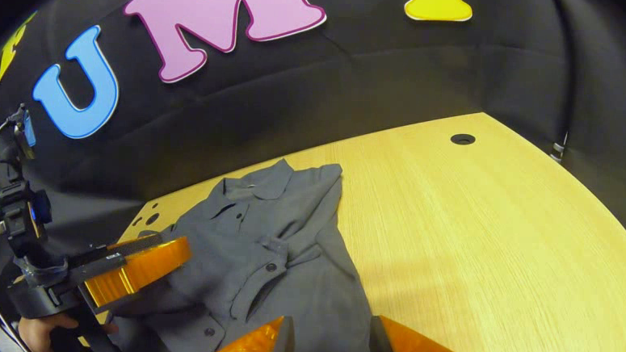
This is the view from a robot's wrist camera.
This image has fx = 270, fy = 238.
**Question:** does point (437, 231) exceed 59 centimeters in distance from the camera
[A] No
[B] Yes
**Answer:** A

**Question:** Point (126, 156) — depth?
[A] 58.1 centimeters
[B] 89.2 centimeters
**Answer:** A

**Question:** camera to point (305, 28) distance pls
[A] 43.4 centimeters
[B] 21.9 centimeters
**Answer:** A

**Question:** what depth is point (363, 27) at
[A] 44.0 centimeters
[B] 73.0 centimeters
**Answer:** A

